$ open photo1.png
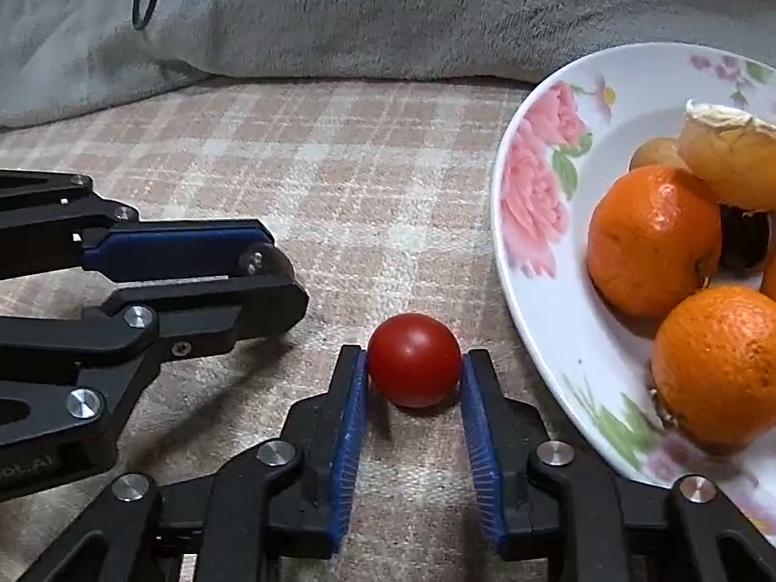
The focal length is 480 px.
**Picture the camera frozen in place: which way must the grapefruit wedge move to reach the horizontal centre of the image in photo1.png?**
left

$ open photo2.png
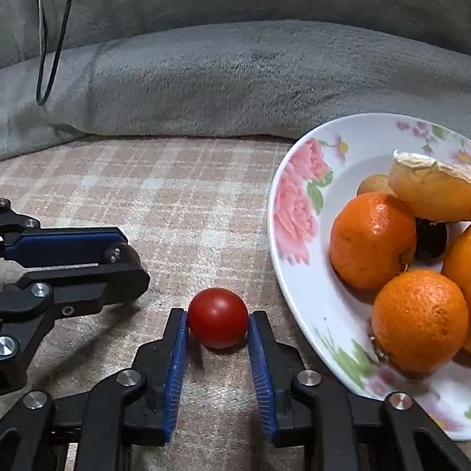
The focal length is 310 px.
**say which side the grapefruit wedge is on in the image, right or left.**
right

